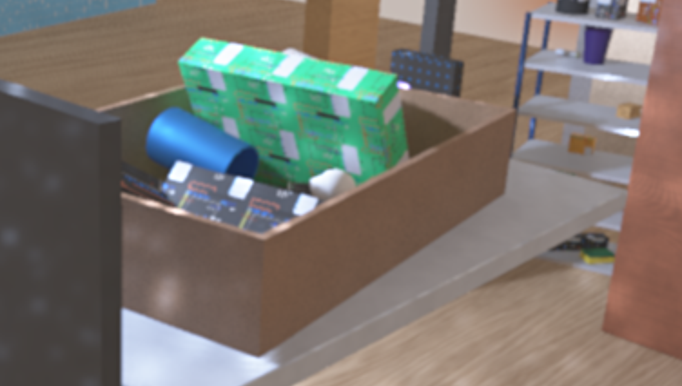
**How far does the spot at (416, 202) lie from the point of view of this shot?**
1.19 meters

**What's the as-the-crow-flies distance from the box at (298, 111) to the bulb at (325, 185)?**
0.14 meters

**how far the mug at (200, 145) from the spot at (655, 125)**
1.53 meters

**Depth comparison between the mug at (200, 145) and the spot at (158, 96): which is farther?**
The spot at (158, 96)

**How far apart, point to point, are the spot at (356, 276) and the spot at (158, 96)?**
0.43 meters

